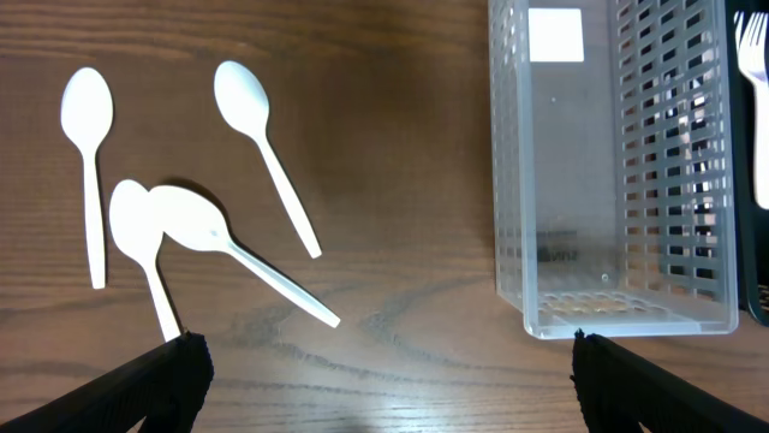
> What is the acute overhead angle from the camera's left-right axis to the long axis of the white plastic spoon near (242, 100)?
~59 deg
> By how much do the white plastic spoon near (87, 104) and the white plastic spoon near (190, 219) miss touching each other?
~1.4 inches
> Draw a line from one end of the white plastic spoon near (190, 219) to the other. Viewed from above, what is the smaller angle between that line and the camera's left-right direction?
~42 deg
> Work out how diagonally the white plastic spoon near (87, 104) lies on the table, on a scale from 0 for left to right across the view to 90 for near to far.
~89 deg
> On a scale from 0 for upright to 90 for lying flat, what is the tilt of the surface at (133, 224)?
~88 deg
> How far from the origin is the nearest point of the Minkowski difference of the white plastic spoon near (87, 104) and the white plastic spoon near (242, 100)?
~3.1 inches
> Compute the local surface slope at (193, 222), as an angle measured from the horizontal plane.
~1 deg
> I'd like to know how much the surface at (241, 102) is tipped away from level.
~1 deg
